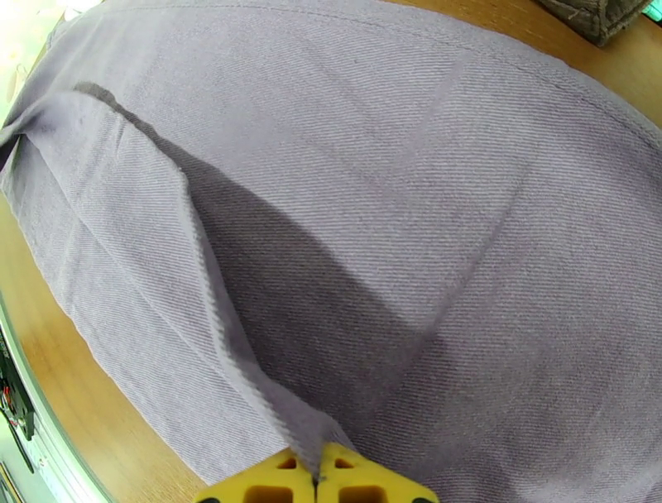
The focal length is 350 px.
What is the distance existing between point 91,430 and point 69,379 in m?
0.041

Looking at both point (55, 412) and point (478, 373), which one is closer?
point (478, 373)

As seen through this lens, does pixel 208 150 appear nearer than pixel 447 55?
No

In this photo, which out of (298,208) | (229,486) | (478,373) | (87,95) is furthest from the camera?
(87,95)

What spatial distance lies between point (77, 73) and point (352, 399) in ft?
1.053

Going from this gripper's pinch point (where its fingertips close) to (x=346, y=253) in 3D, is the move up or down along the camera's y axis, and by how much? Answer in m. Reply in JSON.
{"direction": "up", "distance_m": 0.056}

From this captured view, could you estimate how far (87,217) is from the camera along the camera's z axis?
6.72 inches

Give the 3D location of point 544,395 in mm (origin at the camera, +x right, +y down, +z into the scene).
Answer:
(75, 41, 96)

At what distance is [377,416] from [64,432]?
275 millimetres

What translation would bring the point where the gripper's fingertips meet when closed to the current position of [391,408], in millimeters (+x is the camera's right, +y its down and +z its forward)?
(21, -2, 25)

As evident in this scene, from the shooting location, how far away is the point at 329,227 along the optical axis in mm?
122

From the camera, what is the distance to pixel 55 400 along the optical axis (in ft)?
0.676

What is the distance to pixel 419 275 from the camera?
0.111m

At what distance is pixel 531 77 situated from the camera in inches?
3.70

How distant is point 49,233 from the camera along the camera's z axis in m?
0.195

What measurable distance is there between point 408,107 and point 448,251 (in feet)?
0.175

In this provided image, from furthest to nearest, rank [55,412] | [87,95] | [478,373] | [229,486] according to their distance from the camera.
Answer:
[55,412]
[87,95]
[478,373]
[229,486]

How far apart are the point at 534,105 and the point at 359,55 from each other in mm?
70

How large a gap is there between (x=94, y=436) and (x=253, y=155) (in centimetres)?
21.7

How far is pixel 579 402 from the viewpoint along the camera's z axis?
90mm

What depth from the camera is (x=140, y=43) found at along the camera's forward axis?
16.3cm

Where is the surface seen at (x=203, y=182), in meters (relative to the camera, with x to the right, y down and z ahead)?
(-0.052, -0.040, 0.140)

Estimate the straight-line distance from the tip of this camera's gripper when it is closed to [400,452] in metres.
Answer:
0.038

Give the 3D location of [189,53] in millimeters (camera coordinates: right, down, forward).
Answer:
(-73, -119, 146)

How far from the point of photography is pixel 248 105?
0.133 meters

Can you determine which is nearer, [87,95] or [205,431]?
[205,431]

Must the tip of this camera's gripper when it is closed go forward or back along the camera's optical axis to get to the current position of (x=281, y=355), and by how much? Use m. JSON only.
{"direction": "forward", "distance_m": 0.039}
